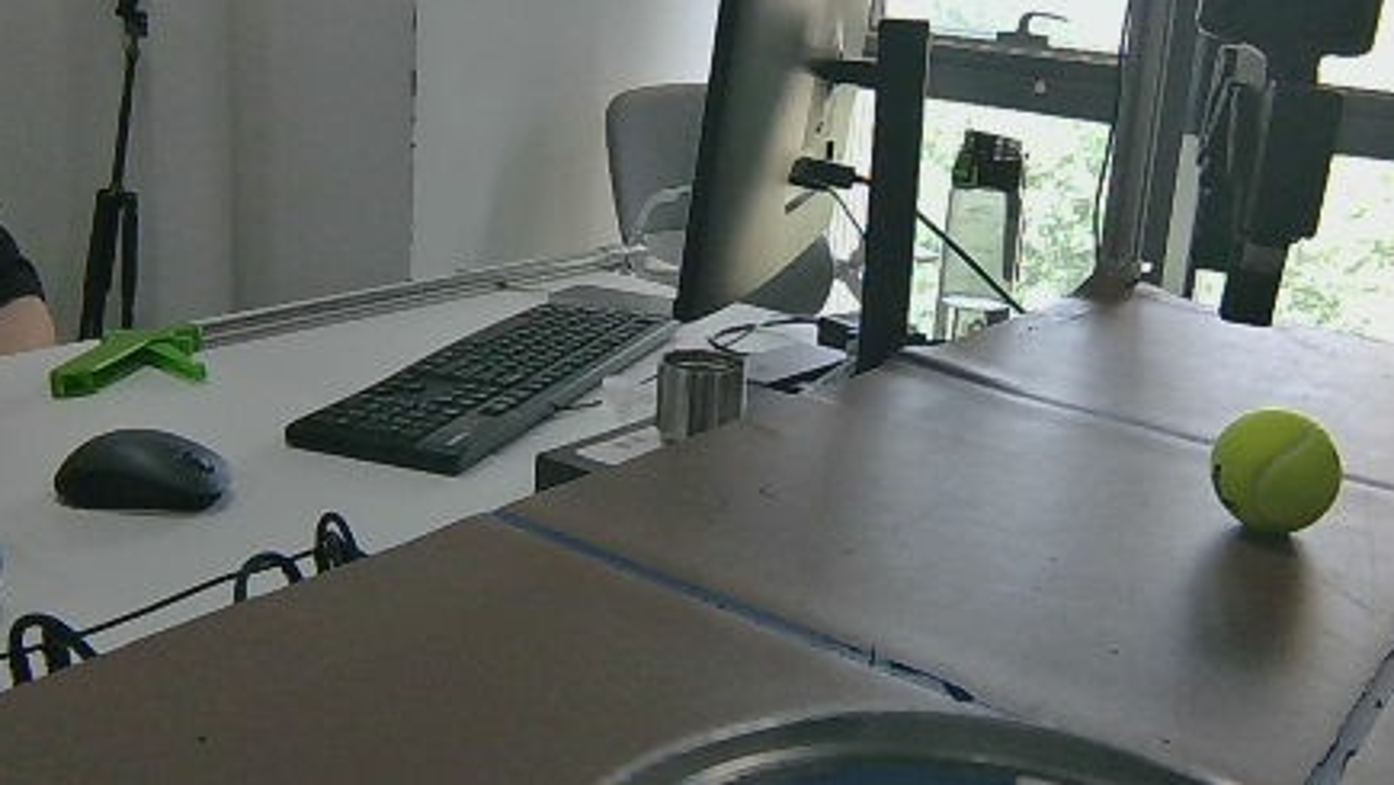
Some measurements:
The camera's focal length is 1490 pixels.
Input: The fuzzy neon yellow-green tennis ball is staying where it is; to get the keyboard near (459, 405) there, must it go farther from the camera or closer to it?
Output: closer
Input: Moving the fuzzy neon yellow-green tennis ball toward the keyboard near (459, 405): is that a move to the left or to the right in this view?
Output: left
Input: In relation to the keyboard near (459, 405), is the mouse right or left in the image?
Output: left
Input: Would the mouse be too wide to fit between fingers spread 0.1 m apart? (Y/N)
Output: N.
